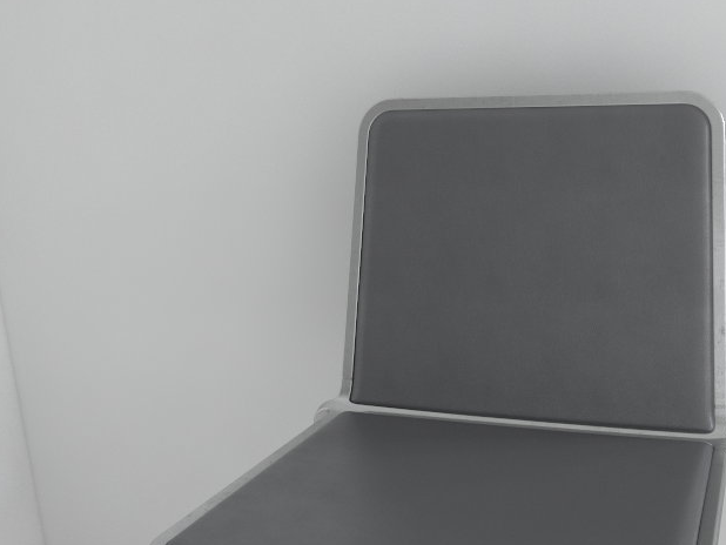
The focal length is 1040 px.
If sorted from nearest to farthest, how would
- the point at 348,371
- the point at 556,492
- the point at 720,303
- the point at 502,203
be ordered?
the point at 556,492 < the point at 720,303 < the point at 502,203 < the point at 348,371

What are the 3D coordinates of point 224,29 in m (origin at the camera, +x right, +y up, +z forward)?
(-0.18, 0.32, 1.42)

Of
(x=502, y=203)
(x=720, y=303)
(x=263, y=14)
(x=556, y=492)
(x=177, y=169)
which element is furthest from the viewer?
(x=177, y=169)

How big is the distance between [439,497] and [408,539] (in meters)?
0.09

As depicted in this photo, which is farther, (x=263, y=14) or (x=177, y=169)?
(x=177, y=169)

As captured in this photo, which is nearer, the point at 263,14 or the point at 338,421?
the point at 338,421

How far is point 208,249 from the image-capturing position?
152 centimetres

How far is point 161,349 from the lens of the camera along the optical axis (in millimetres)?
1603

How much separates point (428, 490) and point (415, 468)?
0.19 ft

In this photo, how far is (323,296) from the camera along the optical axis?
1.47 metres

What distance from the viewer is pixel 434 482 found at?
3.34 feet

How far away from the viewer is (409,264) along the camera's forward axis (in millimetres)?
1224

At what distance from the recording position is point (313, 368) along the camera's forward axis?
1.50 metres

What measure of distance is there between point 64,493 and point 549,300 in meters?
0.99

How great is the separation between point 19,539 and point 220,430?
437 millimetres

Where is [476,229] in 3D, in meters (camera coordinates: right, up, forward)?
(0.13, 0.05, 1.19)

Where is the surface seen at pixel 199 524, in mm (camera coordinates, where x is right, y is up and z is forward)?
(-149, -230, 954)

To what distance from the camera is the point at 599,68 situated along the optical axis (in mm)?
1235

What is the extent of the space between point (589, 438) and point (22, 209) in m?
0.97

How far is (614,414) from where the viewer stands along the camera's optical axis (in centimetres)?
113

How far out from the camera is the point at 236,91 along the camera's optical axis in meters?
1.44

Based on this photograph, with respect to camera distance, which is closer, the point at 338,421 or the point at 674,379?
the point at 674,379

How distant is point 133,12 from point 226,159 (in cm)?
24
